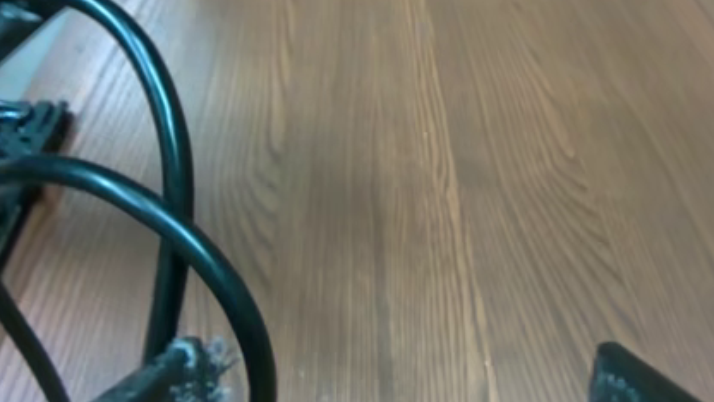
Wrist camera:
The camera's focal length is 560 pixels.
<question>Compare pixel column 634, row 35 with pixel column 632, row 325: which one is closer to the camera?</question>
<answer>pixel column 632, row 325</answer>
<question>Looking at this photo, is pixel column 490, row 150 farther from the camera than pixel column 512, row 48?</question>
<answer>No</answer>
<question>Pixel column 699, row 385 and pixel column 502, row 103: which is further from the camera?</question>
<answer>pixel column 502, row 103</answer>
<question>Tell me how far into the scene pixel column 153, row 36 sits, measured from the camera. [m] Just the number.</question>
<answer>0.648</answer>
